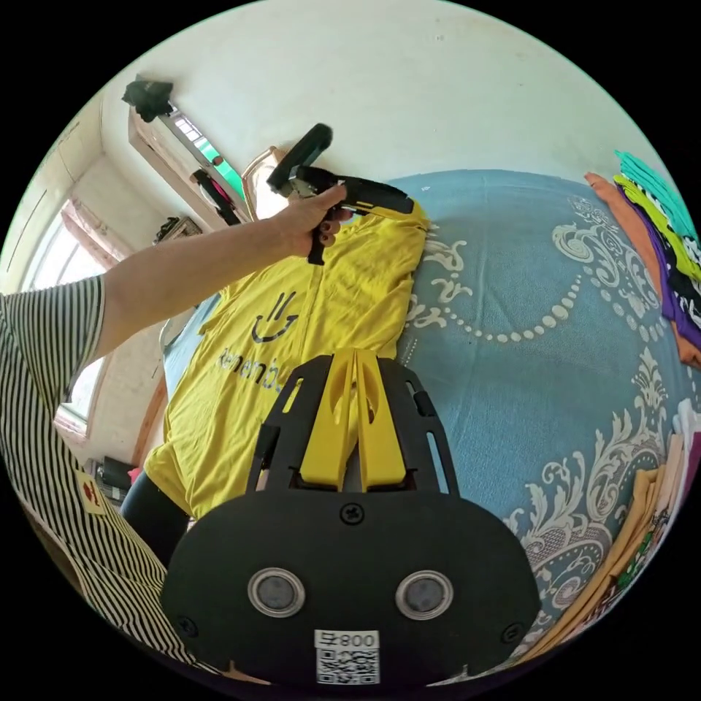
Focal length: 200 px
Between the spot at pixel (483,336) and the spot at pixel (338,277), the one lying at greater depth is the spot at pixel (338,277).
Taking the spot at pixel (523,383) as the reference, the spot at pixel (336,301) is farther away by 16.6 cm.
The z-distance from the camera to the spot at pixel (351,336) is 25.7 cm.
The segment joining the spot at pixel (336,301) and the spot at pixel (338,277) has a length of 6.1 cm.
